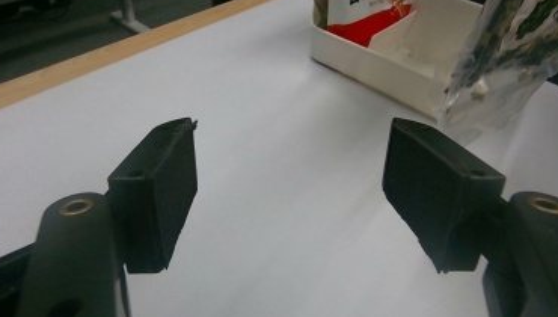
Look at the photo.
Q1. Say the depth of point column 261, row 162.
A1. 313 millimeters.

Q2. Which of point column 377, row 305 and the point at column 362, row 2 is at the front, depth-wise?
A2. Point column 377, row 305.

Q3. Say whether point column 154, row 295 is located less than 300 millimeters from the camera that shot this.
A3. Yes.

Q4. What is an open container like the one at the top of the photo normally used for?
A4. It is normally used for holding and organising small items.

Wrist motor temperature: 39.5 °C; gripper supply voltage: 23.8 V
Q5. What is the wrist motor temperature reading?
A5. The wrist motor temperature reading is 39.5 °C.

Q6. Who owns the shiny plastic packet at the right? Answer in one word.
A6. Unknown

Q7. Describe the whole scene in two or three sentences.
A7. Two black gripper fingers are held open above a mostly empty white tabletop with a wood-coloured edge. At the top right is a white open container with something red inside, and a shiny, partly clear plastic packet is next to it. A dark floor is visible beyond the table.

Q8. Compute the depth of point column 204, row 257 in camera coordinates.
A8. 241 millimeters.

